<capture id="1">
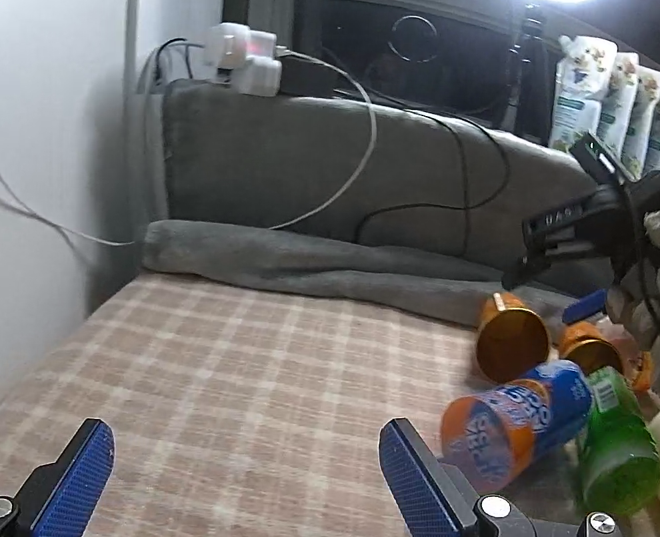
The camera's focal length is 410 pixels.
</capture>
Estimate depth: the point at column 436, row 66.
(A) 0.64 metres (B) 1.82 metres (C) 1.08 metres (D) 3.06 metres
C

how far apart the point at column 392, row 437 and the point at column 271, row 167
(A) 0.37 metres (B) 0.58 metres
A

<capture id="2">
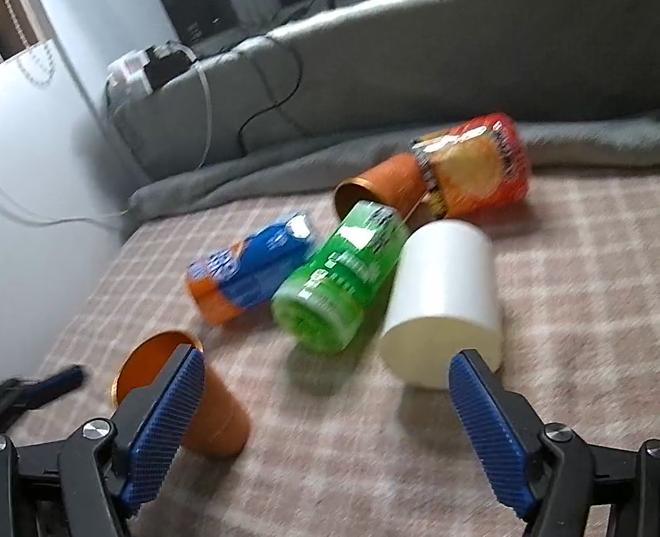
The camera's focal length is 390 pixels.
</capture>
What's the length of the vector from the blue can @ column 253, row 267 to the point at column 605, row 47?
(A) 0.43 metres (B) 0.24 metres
A

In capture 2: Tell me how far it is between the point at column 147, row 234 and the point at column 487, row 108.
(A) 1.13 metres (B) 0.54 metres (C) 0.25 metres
B

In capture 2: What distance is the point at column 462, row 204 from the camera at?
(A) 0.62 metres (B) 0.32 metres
B

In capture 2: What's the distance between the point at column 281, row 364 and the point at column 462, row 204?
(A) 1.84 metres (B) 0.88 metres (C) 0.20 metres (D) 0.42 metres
C

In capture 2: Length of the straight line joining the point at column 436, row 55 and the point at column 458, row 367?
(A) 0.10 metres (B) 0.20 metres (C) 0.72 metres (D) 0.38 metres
D

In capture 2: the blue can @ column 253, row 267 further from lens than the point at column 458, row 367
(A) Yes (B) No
A

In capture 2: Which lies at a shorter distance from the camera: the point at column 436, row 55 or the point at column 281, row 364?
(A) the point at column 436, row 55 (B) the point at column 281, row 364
B

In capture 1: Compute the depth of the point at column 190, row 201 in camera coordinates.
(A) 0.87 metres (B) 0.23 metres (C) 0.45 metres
C

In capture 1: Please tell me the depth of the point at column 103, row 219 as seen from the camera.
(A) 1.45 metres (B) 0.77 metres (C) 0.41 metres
C

